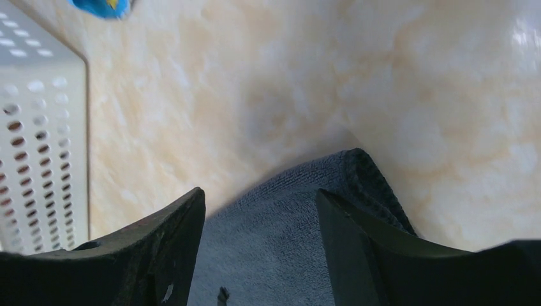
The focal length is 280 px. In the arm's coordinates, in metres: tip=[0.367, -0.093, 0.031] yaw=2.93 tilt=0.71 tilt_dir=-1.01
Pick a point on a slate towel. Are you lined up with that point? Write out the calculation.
Slate towel: at (261, 253)
Where the gripper would land if it went straight down: (276, 182)
Offset right in the picture ~ -0.012 m
Offset up in the picture ~ -0.061 m
Picture right, in the arm's axes = (cos(yaw), sin(yaw)) = (cos(2.93), sin(2.93)) = (-0.978, 0.210)
Picture up, in the arm's axes = (-sin(yaw), cos(yaw)) = (-0.210, -0.978)
Move = offset right * picture right + offset up * picture up = -0.012 * (-0.978, 0.210) + (-0.061) * (-0.210, -0.978) = (0.025, 0.057) m
Target = tip + move = (0.367, -0.093) + (0.025, 0.057) = (0.392, -0.036) m
Length of the move = sqrt(0.025**2 + 0.057**2) = 0.062 m
Lined up (within 0.02 m)? 0.062 >= 0.02, so no
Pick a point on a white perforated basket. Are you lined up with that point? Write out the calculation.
White perforated basket: at (44, 197)
Where the gripper would land if it went straight down: (276, 182)
Offset right in the picture ~ -0.227 m
Offset up in the picture ~ -0.062 m
Picture right, in the arm's axes = (cos(yaw), sin(yaw)) = (cos(2.93), sin(2.93)) = (-0.978, 0.210)
Picture up, in the arm's axes = (-sin(yaw), cos(yaw)) = (-0.210, -0.978)
Move = offset right * picture right + offset up * picture up = -0.227 * (-0.978, 0.210) + (-0.062) * (-0.210, -0.978) = (0.235, 0.013) m
Target = tip + move = (0.367, -0.093) + (0.235, 0.013) = (0.602, -0.080) m
Length of the move = sqrt(0.235**2 + 0.013**2) = 0.235 m
Lined up (within 0.02 m)? 0.235 >= 0.02, so no
